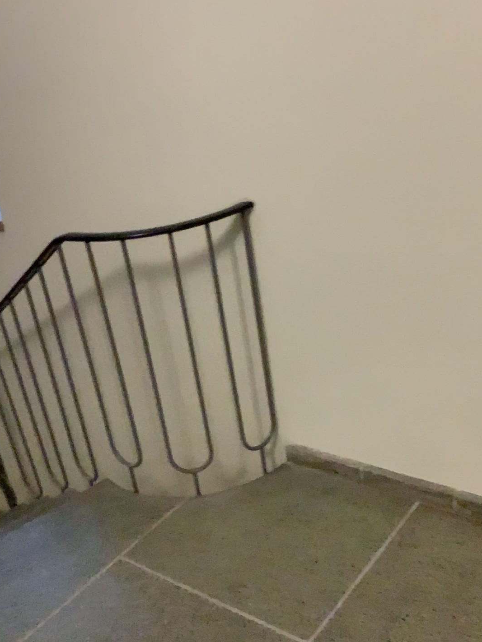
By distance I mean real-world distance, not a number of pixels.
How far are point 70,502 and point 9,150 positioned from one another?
1.38 m

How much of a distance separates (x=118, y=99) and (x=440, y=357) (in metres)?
1.31

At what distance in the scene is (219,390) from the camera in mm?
2596

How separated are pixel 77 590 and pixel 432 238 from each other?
54.3 inches

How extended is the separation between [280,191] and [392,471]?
0.93m

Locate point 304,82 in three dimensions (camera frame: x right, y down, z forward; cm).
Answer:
(17, -63, 193)

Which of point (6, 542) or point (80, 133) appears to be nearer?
point (6, 542)

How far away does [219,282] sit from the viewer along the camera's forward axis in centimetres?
243

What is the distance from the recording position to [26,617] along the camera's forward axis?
197cm

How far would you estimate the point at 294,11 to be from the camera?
6.11 feet

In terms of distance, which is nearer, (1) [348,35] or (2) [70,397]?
(1) [348,35]

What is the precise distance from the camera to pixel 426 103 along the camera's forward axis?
174 centimetres

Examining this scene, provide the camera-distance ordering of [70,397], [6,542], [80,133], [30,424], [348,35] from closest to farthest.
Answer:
[348,35] < [6,542] < [80,133] < [70,397] < [30,424]

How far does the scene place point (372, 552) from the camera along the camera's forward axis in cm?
200

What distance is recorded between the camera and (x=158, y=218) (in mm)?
2491

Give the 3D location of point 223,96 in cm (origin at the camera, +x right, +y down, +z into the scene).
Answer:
(-5, -65, 211)

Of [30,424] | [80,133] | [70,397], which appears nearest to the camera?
[80,133]

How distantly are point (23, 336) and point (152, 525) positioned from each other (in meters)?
1.25

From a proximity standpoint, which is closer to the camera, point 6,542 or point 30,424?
point 6,542

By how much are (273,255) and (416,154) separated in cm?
57

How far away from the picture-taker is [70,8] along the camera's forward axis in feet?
7.70

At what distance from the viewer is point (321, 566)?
6.50 feet

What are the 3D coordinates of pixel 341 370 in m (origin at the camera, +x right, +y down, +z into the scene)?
(0.31, 0.15, 2.23)
